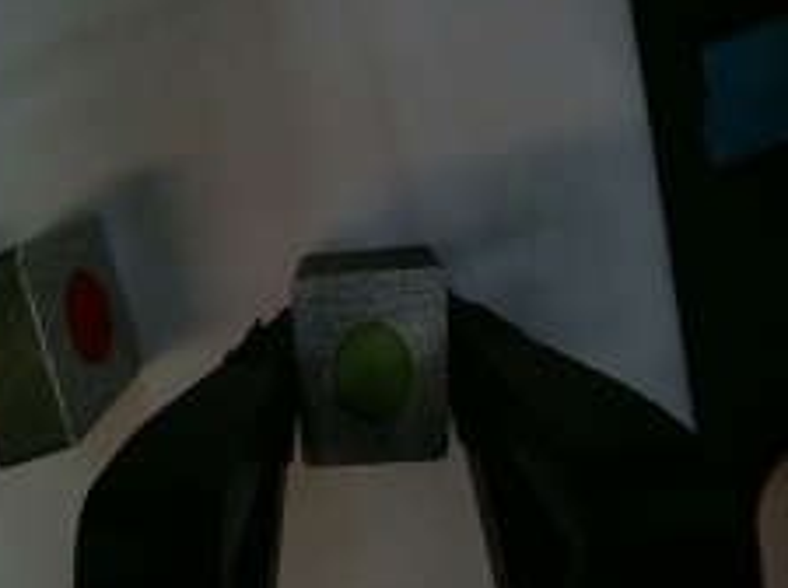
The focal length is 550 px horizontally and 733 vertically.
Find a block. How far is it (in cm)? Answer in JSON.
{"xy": [369, 327], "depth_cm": 11.9}
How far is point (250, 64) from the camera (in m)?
0.139
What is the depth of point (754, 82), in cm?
13.3
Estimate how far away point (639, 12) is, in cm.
13.1
